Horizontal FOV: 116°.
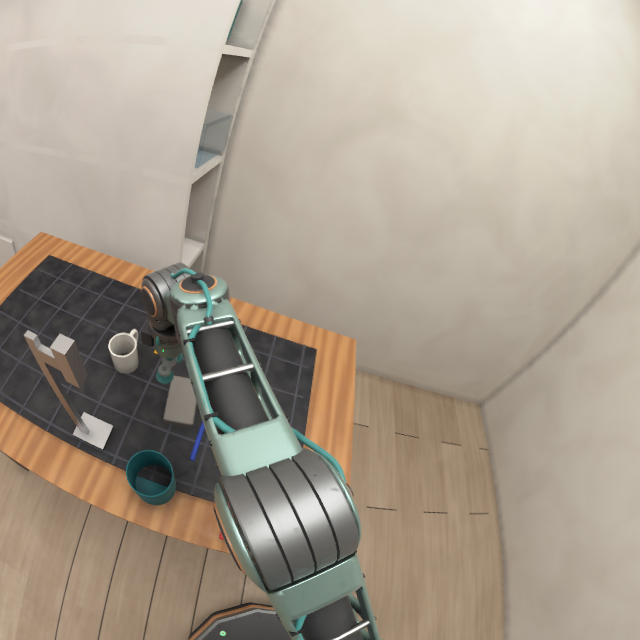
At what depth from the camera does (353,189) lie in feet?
4.03

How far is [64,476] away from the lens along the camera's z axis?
446mm

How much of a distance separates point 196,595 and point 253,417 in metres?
1.27

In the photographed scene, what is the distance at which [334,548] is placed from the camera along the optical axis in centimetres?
17.4

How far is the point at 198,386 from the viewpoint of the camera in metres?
0.26

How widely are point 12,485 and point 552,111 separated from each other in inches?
110.03

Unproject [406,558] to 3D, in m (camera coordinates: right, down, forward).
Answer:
(0.439, 1.211, 1.244)

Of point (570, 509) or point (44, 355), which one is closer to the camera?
point (44, 355)

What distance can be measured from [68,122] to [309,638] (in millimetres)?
1454

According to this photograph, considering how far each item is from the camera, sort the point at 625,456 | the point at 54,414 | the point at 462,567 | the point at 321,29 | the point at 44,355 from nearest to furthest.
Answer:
the point at 44,355 → the point at 54,414 → the point at 321,29 → the point at 625,456 → the point at 462,567

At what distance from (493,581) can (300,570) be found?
2.03 metres

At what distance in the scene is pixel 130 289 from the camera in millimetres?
827

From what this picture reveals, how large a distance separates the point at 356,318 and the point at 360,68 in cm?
123.1

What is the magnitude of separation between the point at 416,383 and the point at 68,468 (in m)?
2.01

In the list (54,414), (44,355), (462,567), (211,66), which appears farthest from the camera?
(462,567)

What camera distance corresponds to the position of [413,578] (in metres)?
1.17

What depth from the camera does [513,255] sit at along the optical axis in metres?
1.33

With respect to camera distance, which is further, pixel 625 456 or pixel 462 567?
pixel 462 567

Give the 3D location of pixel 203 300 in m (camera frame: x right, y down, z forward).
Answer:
(-0.127, -0.021, 0.328)

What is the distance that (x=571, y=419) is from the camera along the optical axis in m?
1.35

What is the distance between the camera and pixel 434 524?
1.42 meters

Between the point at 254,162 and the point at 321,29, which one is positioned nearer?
the point at 321,29

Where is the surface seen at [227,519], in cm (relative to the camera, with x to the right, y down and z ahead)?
(-5.9, 12.7, 16.7)
